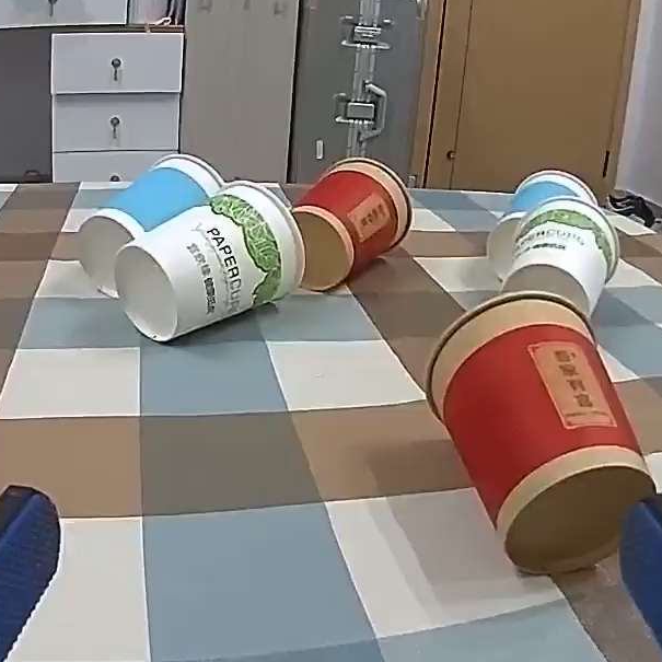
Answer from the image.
### If a portrait-mode effect kept the foreground crisp and blurred the background, which of the red cup at (521, 388) or the green-print white cup at (230, 256) would end up blurrier?
the green-print white cup

### If a second camera were placed far out along the first camera's view direction, facing back at it, which object would it see as closer, the green-print white cup at (230, 256) or the red cup at (521, 388)?
the green-print white cup

### If the arm swaps the places of the red cup at (521, 388) and the blue cup at (181, 182), which way does the blue cup at (181, 182) travel in the image, right or left?
right

### Seen through the front of a slide of this image, which side holds the blue cup at (181, 182), right or left?
left

### If the red cup at (521, 388) were pushed sideways until it fit snugly against the green-print white cup at (230, 256), which way would it travel in the photo, right or left?
left

